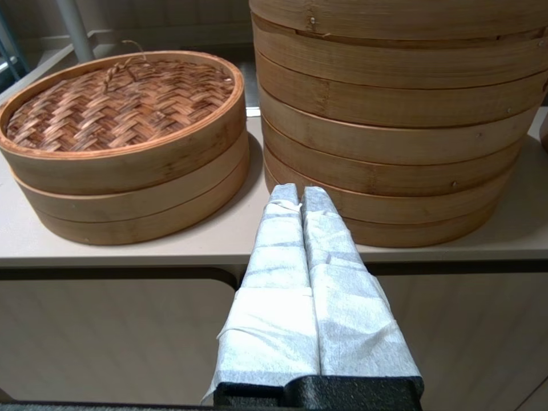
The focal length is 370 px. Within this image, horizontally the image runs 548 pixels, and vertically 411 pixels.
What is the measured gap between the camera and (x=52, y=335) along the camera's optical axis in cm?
46.8

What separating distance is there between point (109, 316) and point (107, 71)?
1.002 feet

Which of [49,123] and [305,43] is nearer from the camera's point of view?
[305,43]

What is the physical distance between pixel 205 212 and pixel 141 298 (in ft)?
0.397

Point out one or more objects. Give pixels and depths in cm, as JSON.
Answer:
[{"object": "woven lid", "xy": [120, 100], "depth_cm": 40.6}]

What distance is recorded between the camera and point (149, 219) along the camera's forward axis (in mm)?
364

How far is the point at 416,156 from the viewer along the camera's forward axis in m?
0.294

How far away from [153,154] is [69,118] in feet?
0.424

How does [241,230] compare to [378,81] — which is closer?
[378,81]

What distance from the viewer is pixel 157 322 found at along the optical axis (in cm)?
43.5

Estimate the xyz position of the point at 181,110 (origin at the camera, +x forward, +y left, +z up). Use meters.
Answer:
(0.383, 0.097, 0.098)

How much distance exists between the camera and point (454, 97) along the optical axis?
26.2 centimetres

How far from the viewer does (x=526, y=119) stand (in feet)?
0.981

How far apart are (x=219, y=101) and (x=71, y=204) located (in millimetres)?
182

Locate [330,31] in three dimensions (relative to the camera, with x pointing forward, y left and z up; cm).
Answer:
(25.6, -3.8, 12.0)

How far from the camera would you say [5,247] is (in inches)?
15.20

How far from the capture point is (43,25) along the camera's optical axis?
2.939 feet
